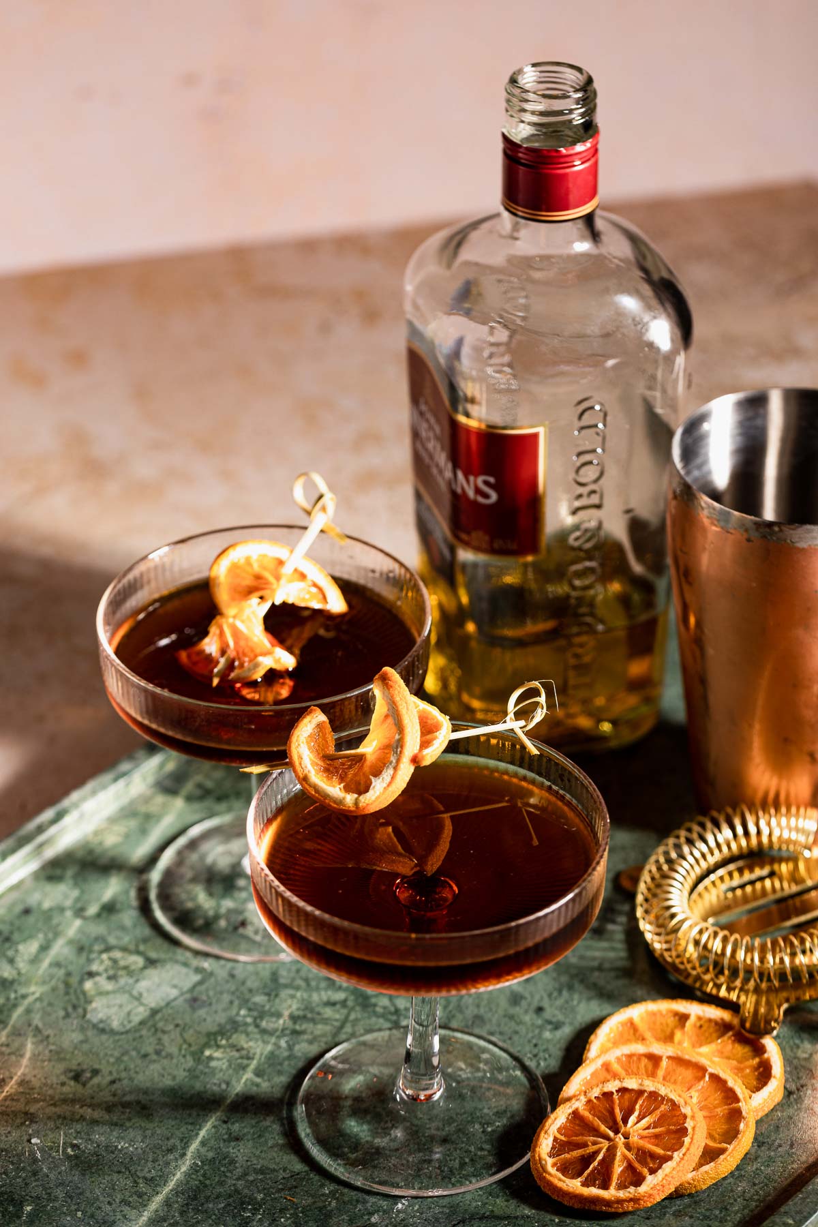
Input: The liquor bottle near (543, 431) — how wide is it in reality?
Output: Close to 8.8 cm.
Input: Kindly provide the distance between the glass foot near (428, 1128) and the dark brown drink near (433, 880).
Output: It comes to 8.9 cm.
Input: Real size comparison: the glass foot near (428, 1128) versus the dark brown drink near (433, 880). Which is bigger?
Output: Looks like the dark brown drink.
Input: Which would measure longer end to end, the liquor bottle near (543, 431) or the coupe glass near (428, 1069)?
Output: Looks like the liquor bottle.
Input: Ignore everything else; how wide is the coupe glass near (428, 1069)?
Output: 9.3 cm wide.
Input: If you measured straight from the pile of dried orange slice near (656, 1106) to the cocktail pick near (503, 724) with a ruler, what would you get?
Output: 12.2 cm or so.
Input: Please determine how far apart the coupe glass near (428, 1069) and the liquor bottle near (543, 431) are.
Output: I get 21.7 cm.
